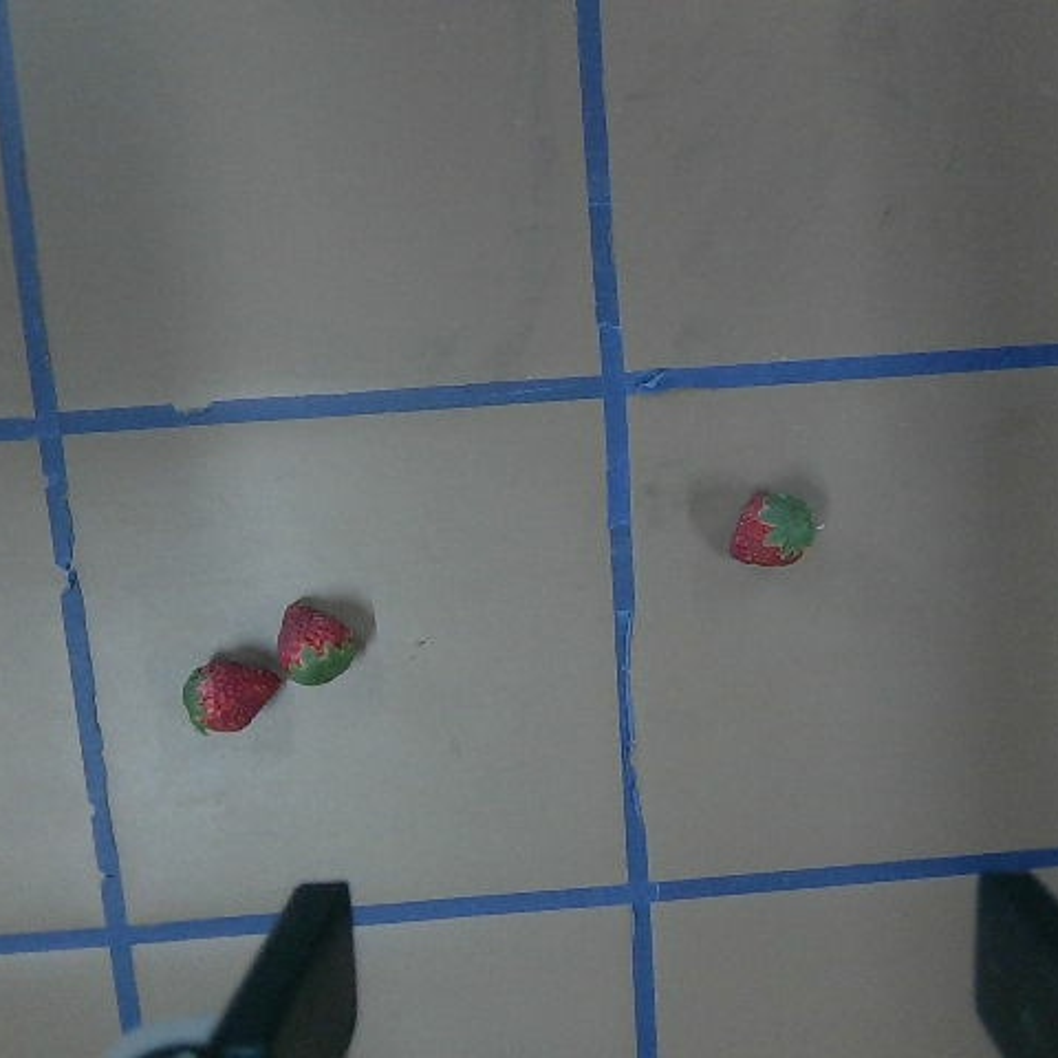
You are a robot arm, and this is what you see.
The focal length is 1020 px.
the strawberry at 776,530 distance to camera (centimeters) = 43
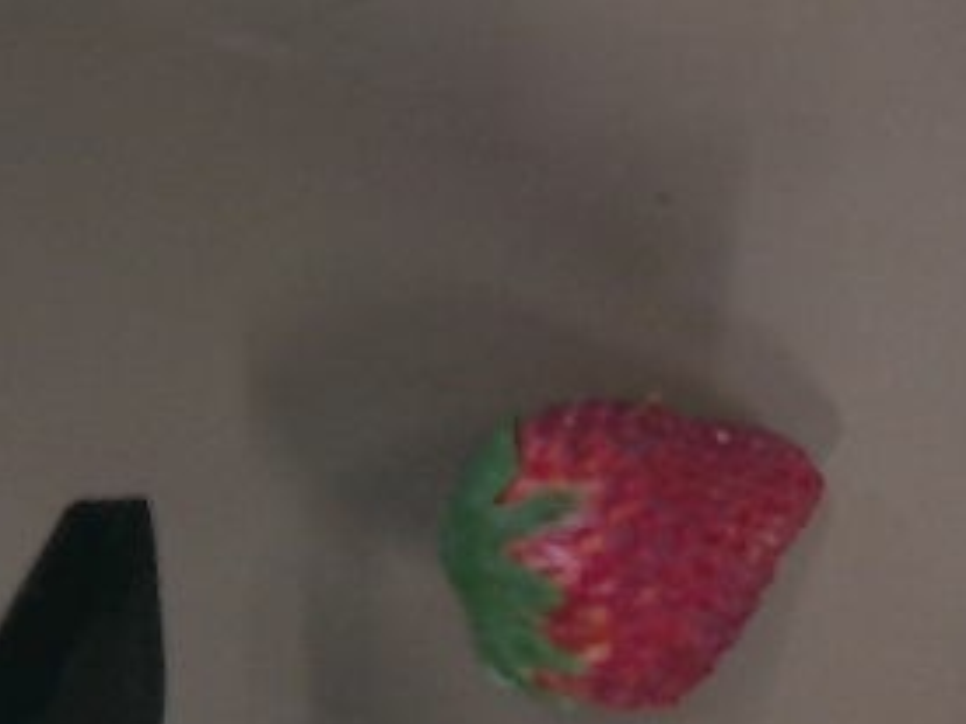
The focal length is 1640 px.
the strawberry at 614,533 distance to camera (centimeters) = 15
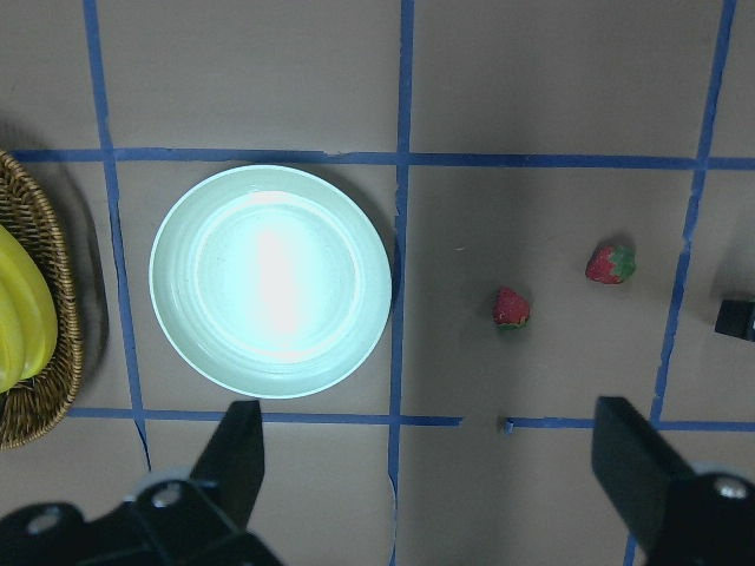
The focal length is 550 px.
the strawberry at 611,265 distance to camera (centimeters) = 43
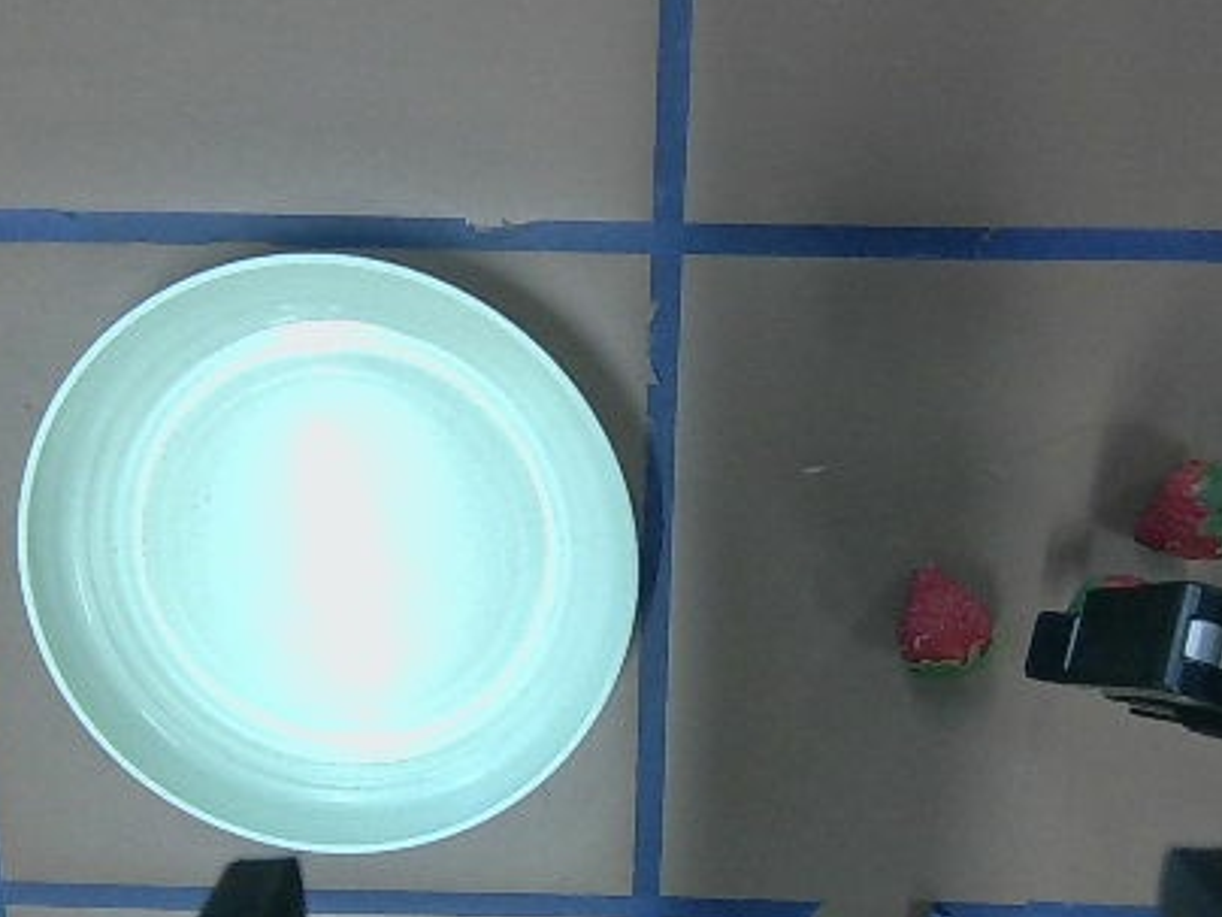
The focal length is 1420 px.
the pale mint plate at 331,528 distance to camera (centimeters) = 46
